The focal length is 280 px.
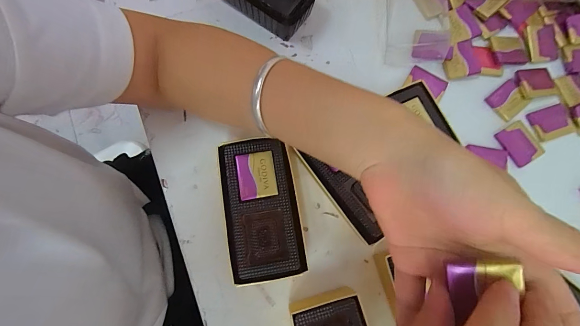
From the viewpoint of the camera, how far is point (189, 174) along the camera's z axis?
0.27 metres

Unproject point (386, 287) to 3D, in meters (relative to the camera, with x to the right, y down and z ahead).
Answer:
(0.086, 0.111, 0.252)

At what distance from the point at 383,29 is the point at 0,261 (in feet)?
1.22

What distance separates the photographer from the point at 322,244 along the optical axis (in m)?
0.26

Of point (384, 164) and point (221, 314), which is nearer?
point (384, 164)

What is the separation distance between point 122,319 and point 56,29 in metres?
0.23

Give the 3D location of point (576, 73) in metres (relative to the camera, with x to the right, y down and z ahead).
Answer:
(0.303, -0.094, 0.300)

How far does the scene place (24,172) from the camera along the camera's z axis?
0.18 metres

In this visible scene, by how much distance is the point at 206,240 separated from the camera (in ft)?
0.84

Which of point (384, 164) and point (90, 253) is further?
point (90, 253)

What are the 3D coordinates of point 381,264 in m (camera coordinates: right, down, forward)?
(0.083, 0.092, 0.256)

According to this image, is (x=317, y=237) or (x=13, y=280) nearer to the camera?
(x=13, y=280)

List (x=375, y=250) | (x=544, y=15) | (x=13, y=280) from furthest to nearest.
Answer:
(x=544, y=15), (x=375, y=250), (x=13, y=280)

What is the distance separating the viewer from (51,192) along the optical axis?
199 mm

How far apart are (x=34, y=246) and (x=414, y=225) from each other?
23.8cm

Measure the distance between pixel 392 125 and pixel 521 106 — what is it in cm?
24.0

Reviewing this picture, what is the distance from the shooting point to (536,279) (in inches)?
5.23

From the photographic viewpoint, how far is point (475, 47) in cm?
30.7

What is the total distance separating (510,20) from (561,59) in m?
0.07

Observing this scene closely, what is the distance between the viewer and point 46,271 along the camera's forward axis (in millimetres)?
190

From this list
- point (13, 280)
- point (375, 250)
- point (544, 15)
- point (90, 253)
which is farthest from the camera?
point (544, 15)

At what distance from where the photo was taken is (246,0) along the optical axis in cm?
28.1

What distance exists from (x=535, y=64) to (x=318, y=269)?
12.38 inches
